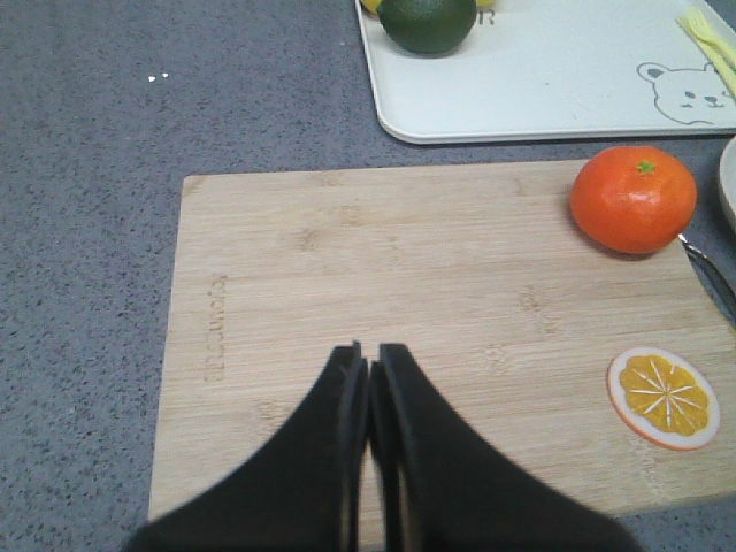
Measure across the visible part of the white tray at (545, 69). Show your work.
Physical span ≈ 32.4 cm
Opposite edges: (369, 71), (713, 71)
Span in pixels = 713 − 369 = 344 px
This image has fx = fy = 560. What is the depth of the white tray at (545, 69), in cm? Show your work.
Distance from the camera = focal length × physical span ÷ span in pixels = 560 × 32.4 ÷ 344 = 52.7 cm
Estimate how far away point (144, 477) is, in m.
0.28
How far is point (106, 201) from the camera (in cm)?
38.6
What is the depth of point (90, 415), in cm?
29.5
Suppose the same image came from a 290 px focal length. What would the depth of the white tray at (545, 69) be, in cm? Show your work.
Distance from the camera = focal length × physical span ÷ span in pixels = 290 × 32.4 ÷ 344 = 27.3 cm
